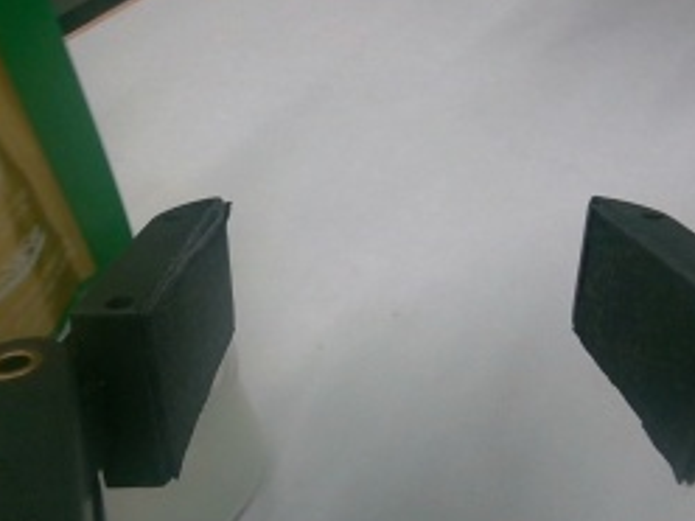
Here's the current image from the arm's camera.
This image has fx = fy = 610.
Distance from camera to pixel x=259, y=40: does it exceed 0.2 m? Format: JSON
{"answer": true}
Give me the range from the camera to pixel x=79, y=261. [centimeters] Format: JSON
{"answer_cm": 16.3}
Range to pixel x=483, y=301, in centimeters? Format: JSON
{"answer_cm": 20.8}
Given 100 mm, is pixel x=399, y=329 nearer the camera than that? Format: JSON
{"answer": false}
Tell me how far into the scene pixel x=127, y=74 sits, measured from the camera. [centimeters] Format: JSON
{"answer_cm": 38.3}
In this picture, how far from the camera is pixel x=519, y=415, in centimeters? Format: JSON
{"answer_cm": 17.7}
